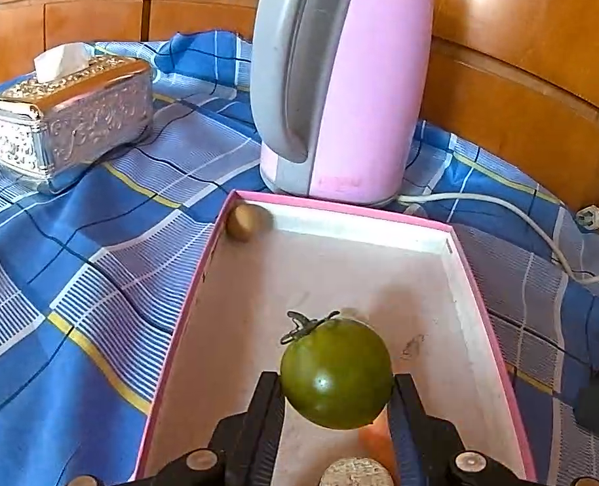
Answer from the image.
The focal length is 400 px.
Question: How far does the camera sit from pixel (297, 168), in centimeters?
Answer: 33.5 centimeters

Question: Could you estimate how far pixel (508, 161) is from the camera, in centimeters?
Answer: 46.5 centimeters

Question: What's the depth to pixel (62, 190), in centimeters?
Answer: 34.9 centimeters

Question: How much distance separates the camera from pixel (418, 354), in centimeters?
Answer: 24.5 centimeters

